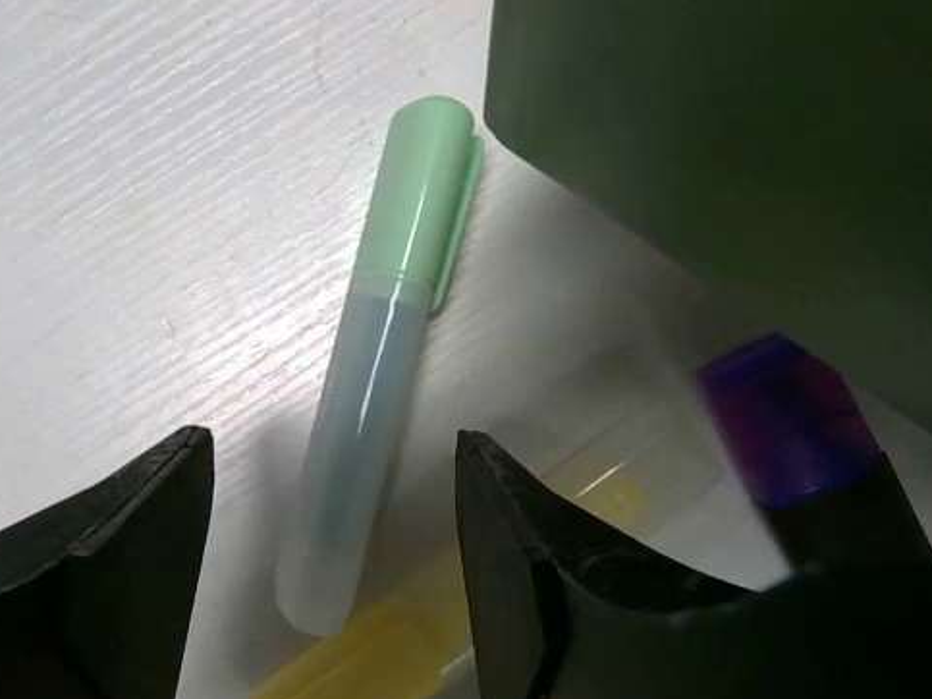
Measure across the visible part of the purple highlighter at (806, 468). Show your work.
Real size: about 2.7 cm
Endpoints: (751, 496), (873, 435)
Apparent size = sqrt((873 - 751)^2 + (496 - 435)^2) = 136 px
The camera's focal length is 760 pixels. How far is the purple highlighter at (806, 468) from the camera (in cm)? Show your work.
Depth = focal length * real size / apparent size = 760 * 2.7 / 136 = 15.1 cm
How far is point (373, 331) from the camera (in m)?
0.16
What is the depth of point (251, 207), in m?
0.18
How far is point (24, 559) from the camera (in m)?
0.08
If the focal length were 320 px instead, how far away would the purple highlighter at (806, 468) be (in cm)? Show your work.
Depth = focal length * real size / apparent size = 320 * 2.7 / 136 = 6.4 cm
